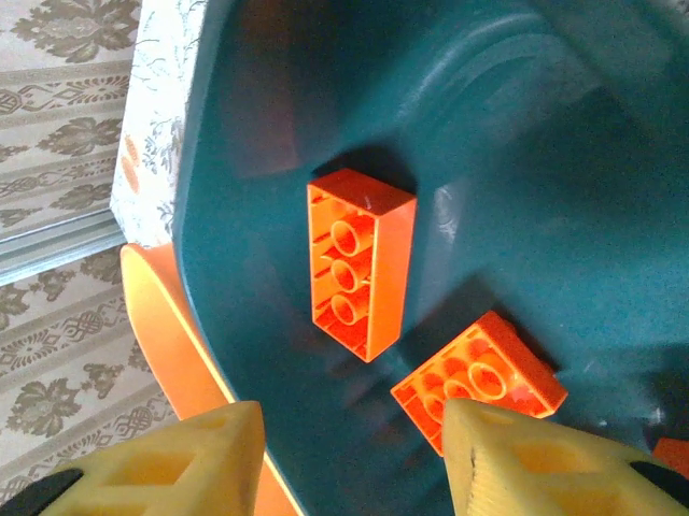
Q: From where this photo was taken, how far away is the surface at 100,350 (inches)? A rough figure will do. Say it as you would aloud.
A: twenty-one inches
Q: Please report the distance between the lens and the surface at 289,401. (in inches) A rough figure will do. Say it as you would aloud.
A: seven inches
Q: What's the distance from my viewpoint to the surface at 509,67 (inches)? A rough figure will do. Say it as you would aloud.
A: four inches
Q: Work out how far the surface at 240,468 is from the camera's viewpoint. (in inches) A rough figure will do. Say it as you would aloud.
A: three inches
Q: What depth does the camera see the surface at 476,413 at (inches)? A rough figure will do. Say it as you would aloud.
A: three inches
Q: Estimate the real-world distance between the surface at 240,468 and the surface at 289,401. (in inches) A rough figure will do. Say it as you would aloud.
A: four inches
